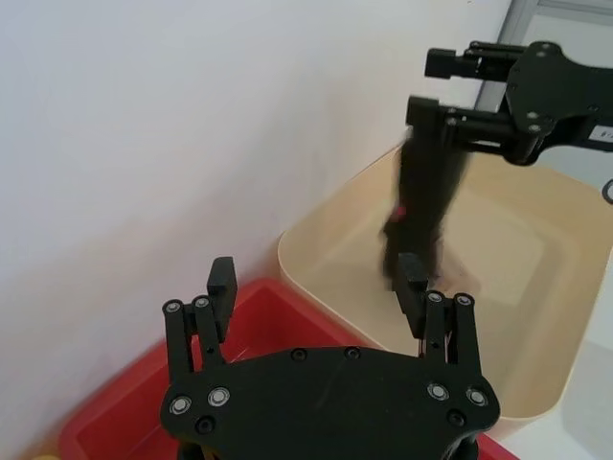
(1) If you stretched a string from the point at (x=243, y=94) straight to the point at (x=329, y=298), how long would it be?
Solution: 24.6 cm or so.
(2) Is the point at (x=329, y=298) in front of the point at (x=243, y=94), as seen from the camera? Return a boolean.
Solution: False
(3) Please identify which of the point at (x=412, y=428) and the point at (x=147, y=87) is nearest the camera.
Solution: The point at (x=412, y=428) is nearer.
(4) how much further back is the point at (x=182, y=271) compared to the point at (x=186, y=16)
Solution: 7.5 cm behind.
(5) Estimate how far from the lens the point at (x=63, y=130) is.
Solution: I'd say 15.9 cm.
